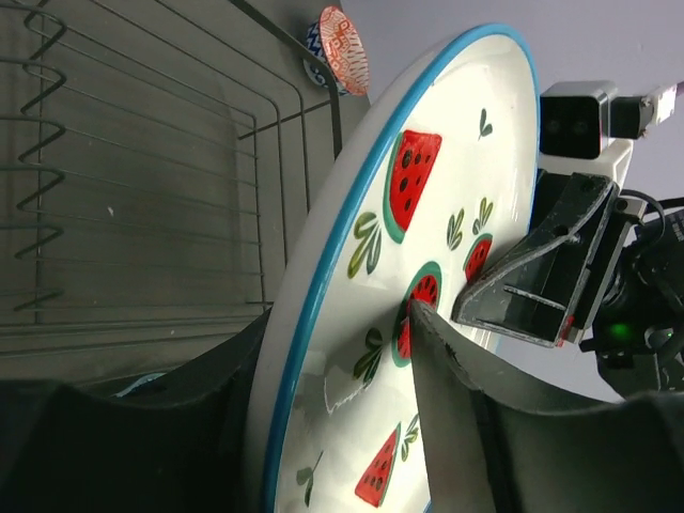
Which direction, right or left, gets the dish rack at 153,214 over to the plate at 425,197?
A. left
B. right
B
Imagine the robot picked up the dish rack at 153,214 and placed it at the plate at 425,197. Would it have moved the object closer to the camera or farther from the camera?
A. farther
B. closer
B
